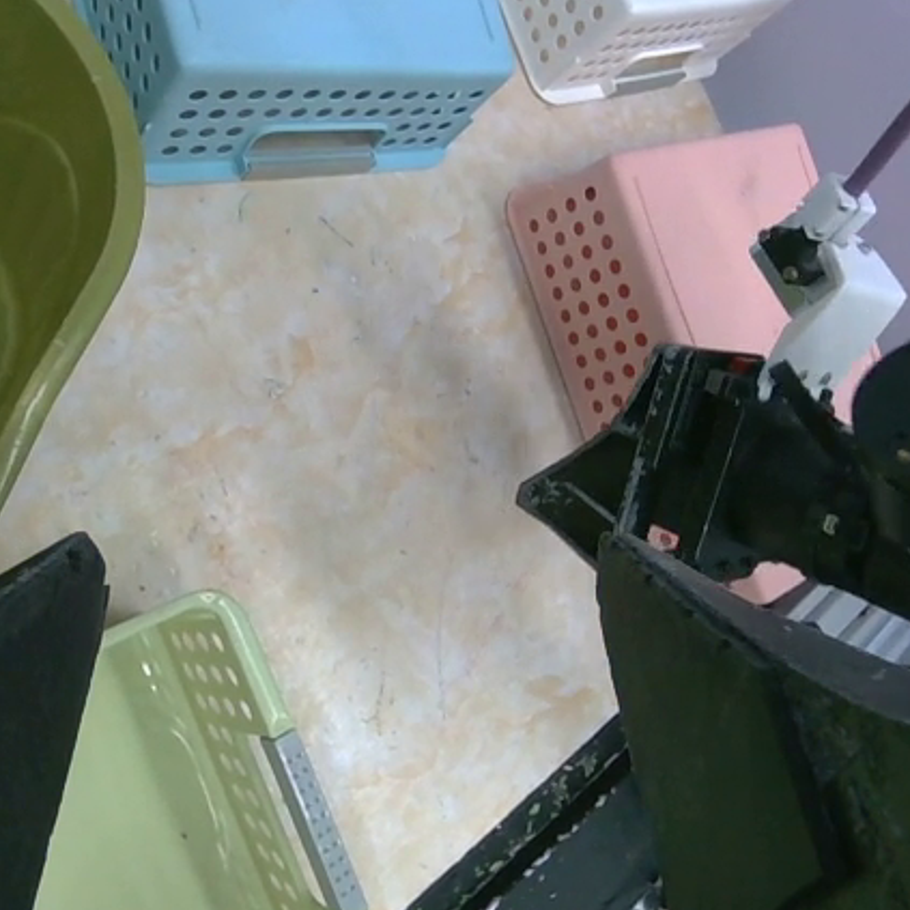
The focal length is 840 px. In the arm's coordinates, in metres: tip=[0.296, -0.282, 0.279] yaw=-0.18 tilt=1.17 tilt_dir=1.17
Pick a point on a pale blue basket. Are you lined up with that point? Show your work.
Pale blue basket: at (315, 50)
Going straight down, the gripper lands at: (138, 611)
Error right in the image ≈ 0.062 m
Error up in the image ≈ 0.252 m
Image right, in the arm's axes = (cos(yaw), sin(yaw)) = (cos(-0.18), sin(-0.18)) = (0.984, -0.179)
Image up, in the arm's axes = (-sin(yaw), cos(yaw)) = (0.179, 0.984)
Move = error right * image right + error up * image up = 0.062 * (0.984, -0.179) + 0.252 * (0.179, 0.984) = (0.106, 0.237) m
New position = tip + move = (0.296, -0.282) + (0.106, 0.237) = (0.402, -0.045) m
Distance to move = sqrt(0.106^2 + 0.237^2) = 0.260 m
Lined up (within 0.02 m)? 0.260 >= 0.02, so no
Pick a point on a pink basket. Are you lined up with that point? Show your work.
Pink basket: at (633, 244)
Going straight down, the gripper lands at: (138, 611)
Error right in the image ≈ 0.261 m
Error up in the image ≈ 0.206 m
Image right, in the arm's axes = (cos(yaw), sin(yaw)) = (cos(-0.18), sin(-0.18)) = (0.984, -0.179)
Image up, in the arm's axes = (-sin(yaw), cos(yaw)) = (0.179, 0.984)
Move = error right * image right + error up * image up = 0.261 * (0.984, -0.179) + 0.206 * (0.179, 0.984) = (0.294, 0.156) m
New position = tip + move = (0.296, -0.282) + (0.294, 0.156) = (0.590, -0.126) m
Distance to move = sqrt(0.294^2 + 0.156^2) = 0.333 m
Lined up (within 0.02 m)? 0.333 >= 0.02, so no
